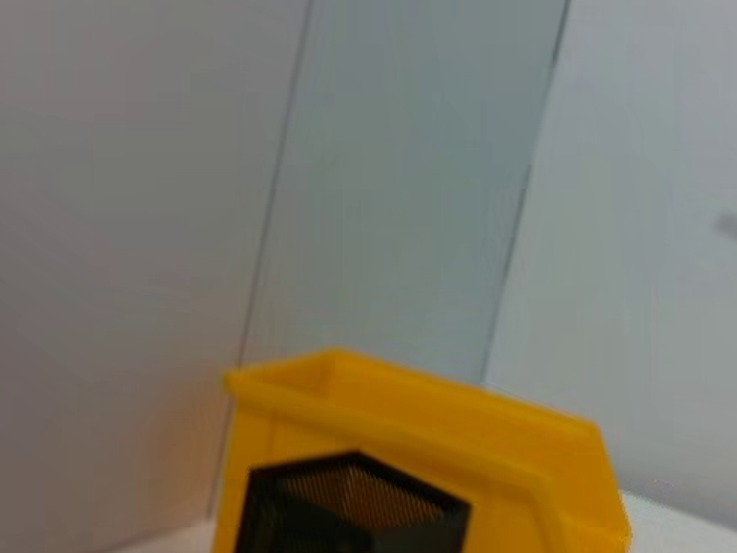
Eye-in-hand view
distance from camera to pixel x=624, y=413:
90.6 centimetres.
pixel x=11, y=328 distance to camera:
43.6 centimetres.
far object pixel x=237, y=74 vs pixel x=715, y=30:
Pixel x=715, y=30.
